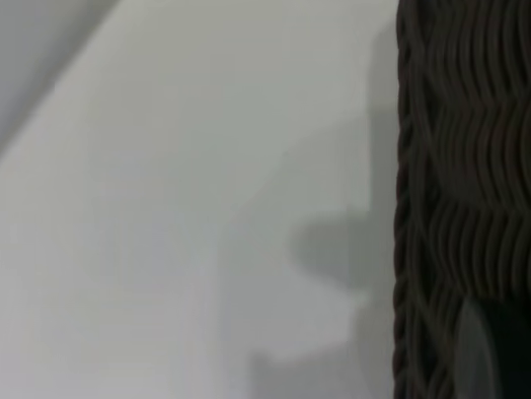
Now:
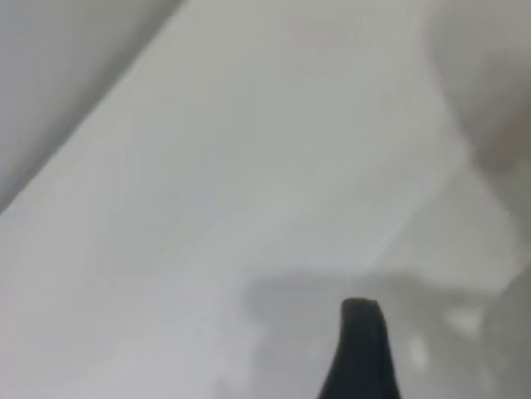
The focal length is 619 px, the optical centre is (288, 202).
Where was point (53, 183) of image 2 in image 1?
[33, 146]
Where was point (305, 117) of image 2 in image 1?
[327, 57]
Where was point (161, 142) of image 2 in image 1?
[155, 94]
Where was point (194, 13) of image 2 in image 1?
out of view
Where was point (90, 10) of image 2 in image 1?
out of view
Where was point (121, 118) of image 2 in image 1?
[108, 66]
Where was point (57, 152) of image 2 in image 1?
[36, 110]
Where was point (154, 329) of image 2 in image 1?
[153, 316]
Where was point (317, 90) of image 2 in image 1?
[341, 23]
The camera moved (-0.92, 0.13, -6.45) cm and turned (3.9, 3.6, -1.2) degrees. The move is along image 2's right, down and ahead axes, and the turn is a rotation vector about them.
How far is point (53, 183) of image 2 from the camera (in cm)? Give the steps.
Same point in image 1: (33, 146)
Lens distortion: small
Corrected for the turn = (33, 146) rotated by (-3.9, -3.6, 1.2) degrees = (-12, 181)
Shift in x = -12 - 53 = -65 px
Pixels from centre = -12 - 288 = -300 px
Depth = (focal length * move right - pixels from centre * move ahead) / shift = (619 * (-0.92) - (-300) * (-6.45)) / (-65) = (-569.48 - 1935) / (-65) = -2504.48 / (-65) = 38.5 cm
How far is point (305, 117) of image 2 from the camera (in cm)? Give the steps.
Same point in image 1: (327, 57)
Lens distortion: small
Corrected for the turn = (327, 57) rotated by (-3.9, -3.6, 1.2) degrees = (290, 102)
Shift in x = 290 - 305 = -15 px
Pixels from centre = 290 - 288 = 2 px
Depth = (focal length * move right - pixels from centre * move ahead) / shift = (619 * (-0.92) - 2 * (-6.45)) / (-15) = (-569.48 - (-12.9)) / (-15) = -556.58 / (-15) = 37.1 cm
